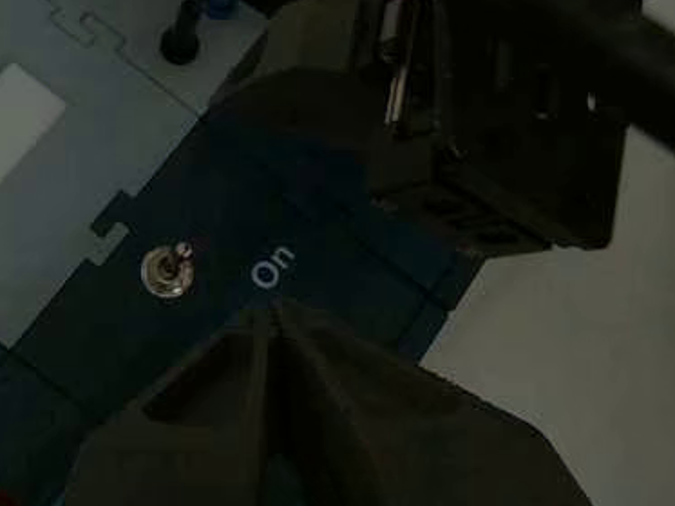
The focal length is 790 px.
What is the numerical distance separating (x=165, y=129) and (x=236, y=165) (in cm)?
2.7

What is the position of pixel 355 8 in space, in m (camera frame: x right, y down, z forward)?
(0.004, -0.054, 0.170)

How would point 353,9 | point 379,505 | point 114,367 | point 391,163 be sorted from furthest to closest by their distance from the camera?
point 114,367 > point 353,9 > point 391,163 > point 379,505

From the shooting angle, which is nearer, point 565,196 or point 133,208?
point 565,196

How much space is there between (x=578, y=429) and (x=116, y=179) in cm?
24.8

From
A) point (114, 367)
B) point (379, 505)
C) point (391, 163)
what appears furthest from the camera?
point (114, 367)

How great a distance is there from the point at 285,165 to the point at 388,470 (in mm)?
198

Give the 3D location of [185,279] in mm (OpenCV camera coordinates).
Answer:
(-50, 9, 254)

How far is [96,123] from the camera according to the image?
0.829ft

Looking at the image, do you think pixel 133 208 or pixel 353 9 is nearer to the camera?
pixel 353 9

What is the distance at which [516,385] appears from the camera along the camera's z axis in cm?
37.9

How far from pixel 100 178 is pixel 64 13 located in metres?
0.06

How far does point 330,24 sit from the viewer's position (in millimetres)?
172

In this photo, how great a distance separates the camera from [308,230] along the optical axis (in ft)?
0.89

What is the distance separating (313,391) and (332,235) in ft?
0.55

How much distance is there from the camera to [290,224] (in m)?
0.27

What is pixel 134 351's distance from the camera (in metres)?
0.25

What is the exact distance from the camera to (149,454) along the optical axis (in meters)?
0.08

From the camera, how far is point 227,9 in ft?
0.89

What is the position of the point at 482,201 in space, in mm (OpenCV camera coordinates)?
(25, -9, 143)

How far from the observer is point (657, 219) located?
41.4 cm

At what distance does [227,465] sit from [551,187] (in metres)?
0.09

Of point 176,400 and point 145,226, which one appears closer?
point 176,400
